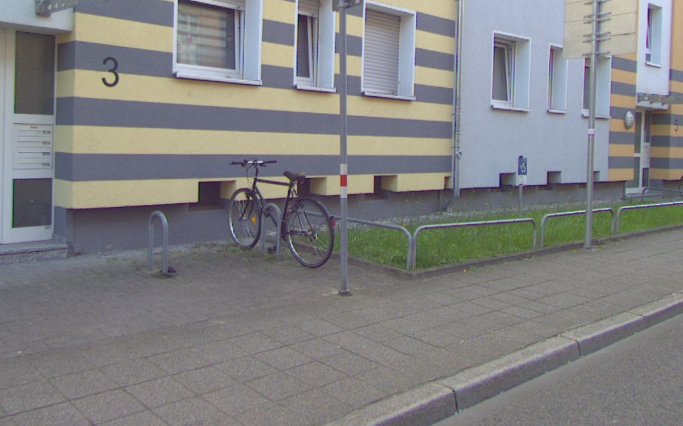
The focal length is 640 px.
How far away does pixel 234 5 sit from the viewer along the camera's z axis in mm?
7897

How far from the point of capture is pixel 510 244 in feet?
26.6

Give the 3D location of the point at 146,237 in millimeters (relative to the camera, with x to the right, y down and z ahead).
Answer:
(-2218, 273, 7147)

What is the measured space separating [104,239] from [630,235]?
24.4 feet

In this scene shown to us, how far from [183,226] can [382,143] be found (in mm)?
3616

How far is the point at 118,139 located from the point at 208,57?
178 cm

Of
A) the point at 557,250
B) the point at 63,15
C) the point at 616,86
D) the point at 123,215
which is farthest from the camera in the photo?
the point at 616,86

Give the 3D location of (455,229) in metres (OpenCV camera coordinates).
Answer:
(1.43, 0.19, 8.47)

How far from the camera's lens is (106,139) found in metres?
6.50

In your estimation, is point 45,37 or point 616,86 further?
point 616,86

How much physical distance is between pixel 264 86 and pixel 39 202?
3.04m

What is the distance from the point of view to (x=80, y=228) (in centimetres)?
655

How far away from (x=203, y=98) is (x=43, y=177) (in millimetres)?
1992

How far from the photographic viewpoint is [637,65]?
15.6 metres

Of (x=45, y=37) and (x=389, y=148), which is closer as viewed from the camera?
(x=45, y=37)

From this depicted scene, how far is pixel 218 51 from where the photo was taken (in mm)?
7942

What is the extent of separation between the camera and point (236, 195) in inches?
287

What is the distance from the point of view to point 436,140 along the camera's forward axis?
10812 millimetres

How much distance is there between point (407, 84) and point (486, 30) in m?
2.27

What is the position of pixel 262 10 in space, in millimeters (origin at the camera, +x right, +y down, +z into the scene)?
(-1001, -2459, 7850)

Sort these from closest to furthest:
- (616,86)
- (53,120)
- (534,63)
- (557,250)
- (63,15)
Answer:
1. (63,15)
2. (53,120)
3. (557,250)
4. (534,63)
5. (616,86)

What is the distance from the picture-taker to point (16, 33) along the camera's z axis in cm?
606

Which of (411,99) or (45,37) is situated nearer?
(45,37)
